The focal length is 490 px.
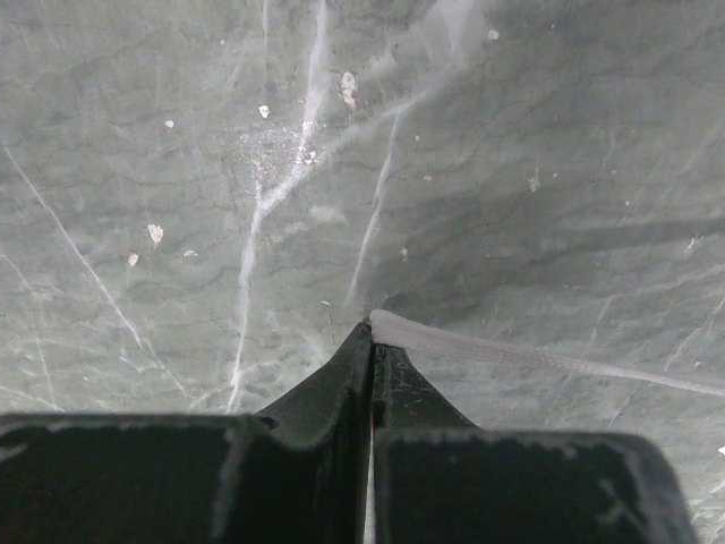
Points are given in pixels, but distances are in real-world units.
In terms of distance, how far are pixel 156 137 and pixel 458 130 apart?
0.233 ft

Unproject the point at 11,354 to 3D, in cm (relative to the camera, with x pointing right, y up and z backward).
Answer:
(-12.0, -2.8, -17.5)

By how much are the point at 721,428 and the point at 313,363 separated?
0.148 metres

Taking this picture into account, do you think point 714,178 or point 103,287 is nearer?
point 714,178

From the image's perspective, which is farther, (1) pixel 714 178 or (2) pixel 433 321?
(2) pixel 433 321

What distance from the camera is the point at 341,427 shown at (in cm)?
7.5

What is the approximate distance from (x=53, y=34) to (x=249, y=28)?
42 millimetres

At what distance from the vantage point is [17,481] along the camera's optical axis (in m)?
0.033

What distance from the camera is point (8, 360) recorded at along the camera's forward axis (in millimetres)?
177

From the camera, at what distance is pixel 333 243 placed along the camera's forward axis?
13.3 cm

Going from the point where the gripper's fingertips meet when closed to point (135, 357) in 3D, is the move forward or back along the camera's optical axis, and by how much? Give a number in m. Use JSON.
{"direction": "forward", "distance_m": 0.021}

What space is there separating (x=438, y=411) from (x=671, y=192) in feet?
0.270

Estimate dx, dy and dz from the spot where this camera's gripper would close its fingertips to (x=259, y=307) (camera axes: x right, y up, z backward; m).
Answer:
(-0.035, 0.008, -0.001)

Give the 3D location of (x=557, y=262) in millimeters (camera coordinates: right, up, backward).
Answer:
(53, 3, -129)

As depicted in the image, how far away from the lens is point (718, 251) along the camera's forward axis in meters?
0.121

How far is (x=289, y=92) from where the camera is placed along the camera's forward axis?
109 millimetres

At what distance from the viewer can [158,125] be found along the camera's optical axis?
117 millimetres

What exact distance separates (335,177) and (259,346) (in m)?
0.067

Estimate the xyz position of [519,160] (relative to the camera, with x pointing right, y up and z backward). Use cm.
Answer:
(3.7, 2.6, -11.3)

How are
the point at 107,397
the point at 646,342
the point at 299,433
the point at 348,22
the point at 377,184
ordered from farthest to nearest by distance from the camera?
the point at 107,397
the point at 646,342
the point at 377,184
the point at 348,22
the point at 299,433

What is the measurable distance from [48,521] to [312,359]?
13.2cm

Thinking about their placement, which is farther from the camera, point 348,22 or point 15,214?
point 15,214

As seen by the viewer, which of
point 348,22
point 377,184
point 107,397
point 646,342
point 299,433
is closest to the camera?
point 299,433

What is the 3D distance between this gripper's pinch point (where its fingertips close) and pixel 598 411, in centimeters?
8.6

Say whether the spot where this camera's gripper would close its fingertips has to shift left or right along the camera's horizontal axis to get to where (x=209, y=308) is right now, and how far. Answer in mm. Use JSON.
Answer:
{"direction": "left", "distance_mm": 51}

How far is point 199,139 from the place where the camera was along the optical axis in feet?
0.388

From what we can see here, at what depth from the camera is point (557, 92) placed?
0.336 ft
